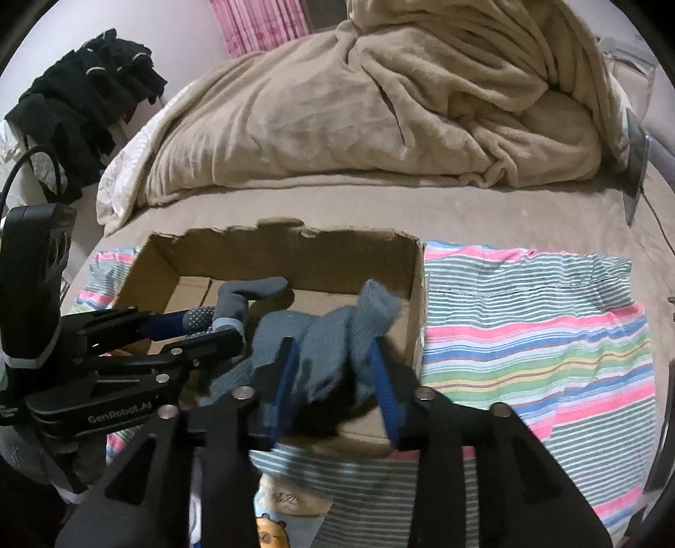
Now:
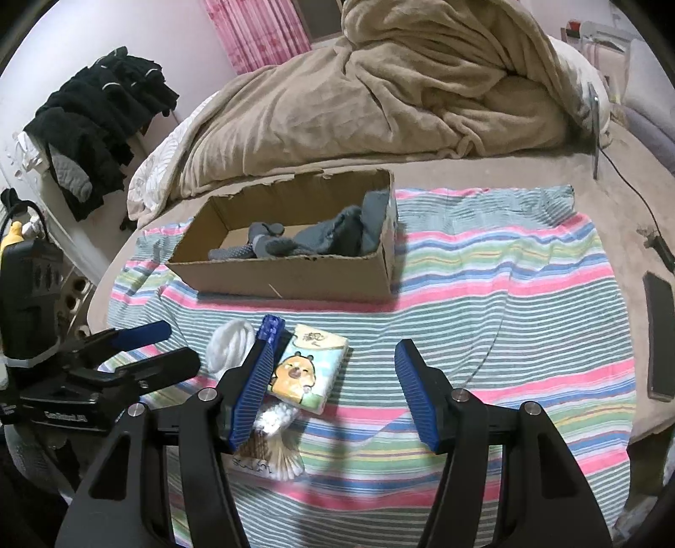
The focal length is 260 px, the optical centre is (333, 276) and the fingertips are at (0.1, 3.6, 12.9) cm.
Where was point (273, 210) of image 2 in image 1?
[232, 261]
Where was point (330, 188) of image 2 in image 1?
[313, 246]
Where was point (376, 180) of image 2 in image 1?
[390, 245]
